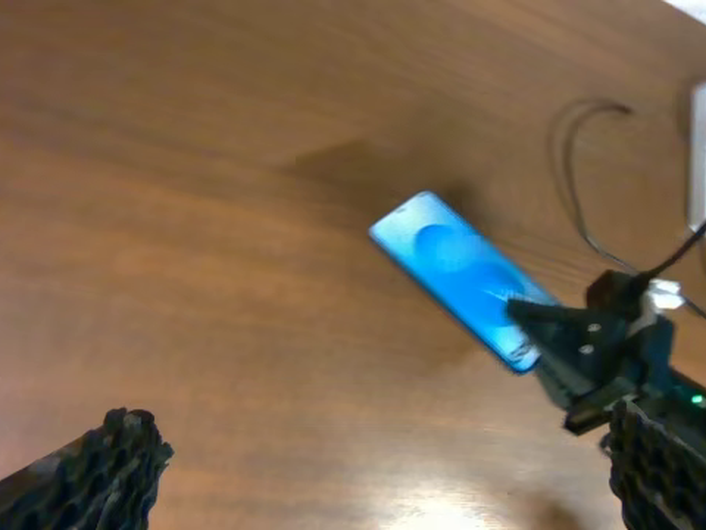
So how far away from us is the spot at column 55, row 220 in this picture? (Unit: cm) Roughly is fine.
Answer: 39 cm
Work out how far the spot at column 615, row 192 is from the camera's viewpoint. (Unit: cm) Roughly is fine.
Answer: 56 cm
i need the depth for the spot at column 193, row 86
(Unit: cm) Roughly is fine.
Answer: 43 cm
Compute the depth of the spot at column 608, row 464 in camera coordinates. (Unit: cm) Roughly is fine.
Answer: 51 cm
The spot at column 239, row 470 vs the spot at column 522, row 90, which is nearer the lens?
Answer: the spot at column 239, row 470
